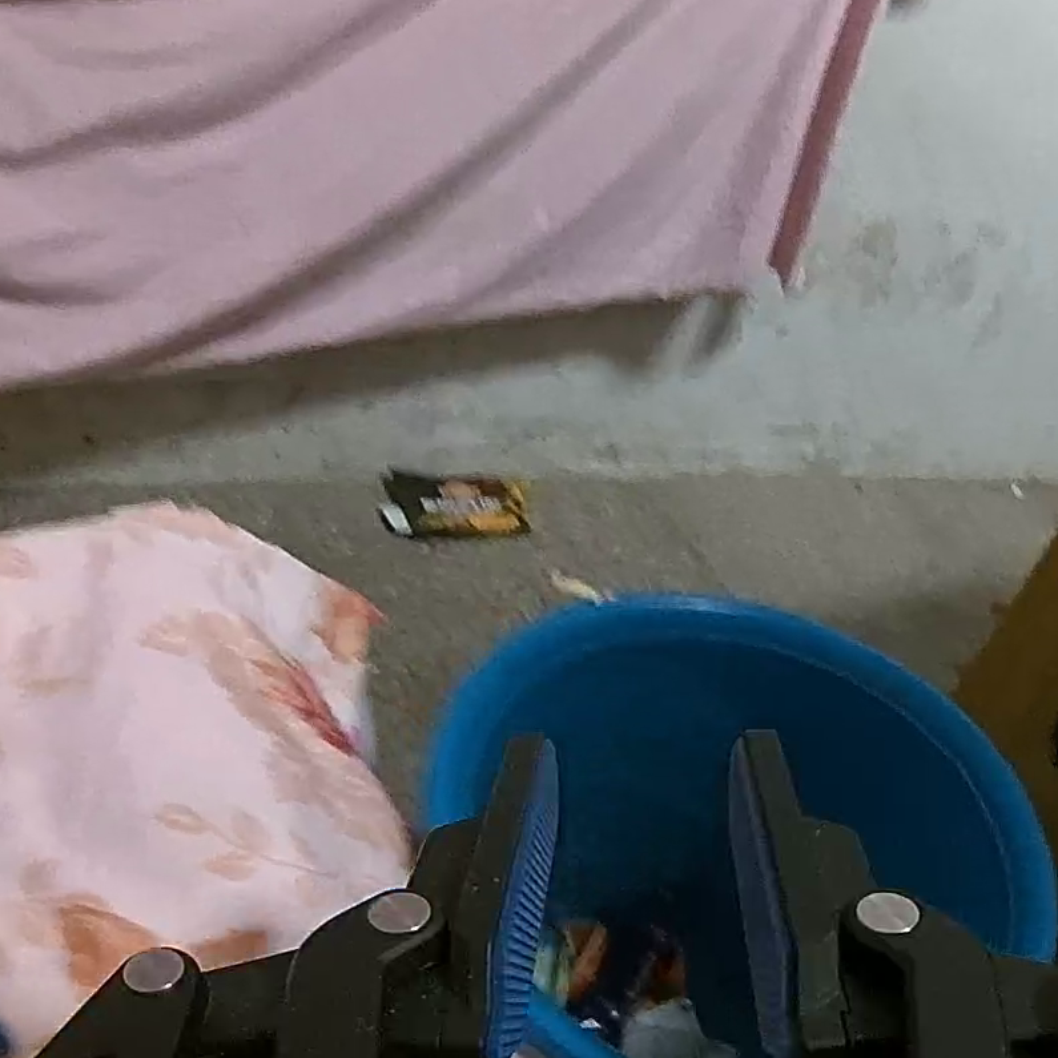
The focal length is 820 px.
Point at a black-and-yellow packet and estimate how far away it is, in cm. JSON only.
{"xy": [461, 506], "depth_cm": 120.3}
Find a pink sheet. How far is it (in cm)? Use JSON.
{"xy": [205, 53], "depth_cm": 67.8}
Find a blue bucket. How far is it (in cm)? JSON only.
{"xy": [897, 719], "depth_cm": 39.5}
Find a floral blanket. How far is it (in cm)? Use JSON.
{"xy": [32, 666], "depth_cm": 21.0}
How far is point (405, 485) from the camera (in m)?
1.205
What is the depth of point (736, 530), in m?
1.396
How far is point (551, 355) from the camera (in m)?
1.207
